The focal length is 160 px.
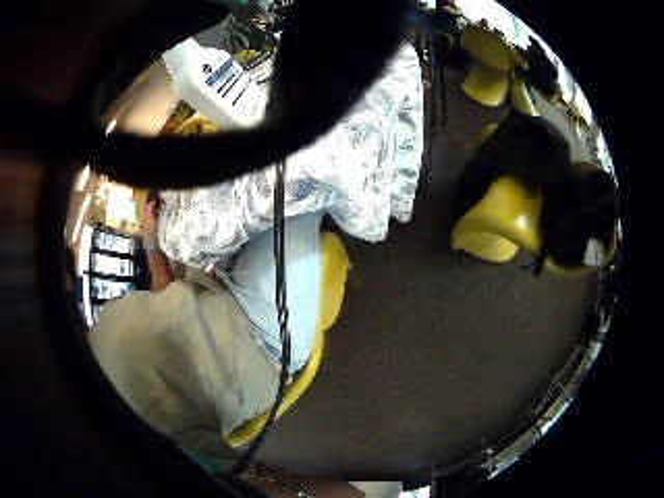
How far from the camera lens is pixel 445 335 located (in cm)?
57.0

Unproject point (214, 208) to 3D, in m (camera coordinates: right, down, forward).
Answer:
(-0.158, -0.041, 0.168)

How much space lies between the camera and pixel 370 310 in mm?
739

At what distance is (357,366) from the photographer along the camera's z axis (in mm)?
685

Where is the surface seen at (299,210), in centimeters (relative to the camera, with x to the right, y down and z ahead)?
(-4.1, -3.3, 17.0)

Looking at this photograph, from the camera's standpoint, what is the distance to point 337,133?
13.1cm

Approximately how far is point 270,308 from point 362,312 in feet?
1.957

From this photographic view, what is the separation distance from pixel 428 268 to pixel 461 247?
0.198 m

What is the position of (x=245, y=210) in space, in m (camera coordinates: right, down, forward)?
(-0.095, -0.030, 0.147)

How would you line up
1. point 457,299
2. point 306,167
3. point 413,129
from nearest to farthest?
point 306,167, point 413,129, point 457,299

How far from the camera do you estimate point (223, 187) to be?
0.564 feet

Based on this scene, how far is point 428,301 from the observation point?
2.114 ft

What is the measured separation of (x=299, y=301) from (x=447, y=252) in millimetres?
709

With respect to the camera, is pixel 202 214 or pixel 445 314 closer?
pixel 202 214

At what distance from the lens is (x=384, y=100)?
4.99 inches

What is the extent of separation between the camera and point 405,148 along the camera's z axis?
24.3cm

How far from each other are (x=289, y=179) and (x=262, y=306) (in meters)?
0.248

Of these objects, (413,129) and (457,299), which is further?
(457,299)

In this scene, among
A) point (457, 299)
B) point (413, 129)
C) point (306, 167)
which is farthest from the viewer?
point (457, 299)

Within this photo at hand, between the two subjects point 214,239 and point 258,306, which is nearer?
point 214,239

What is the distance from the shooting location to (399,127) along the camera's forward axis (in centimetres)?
19.6

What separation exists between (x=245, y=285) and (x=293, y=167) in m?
0.262

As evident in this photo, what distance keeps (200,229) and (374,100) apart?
26.7 centimetres
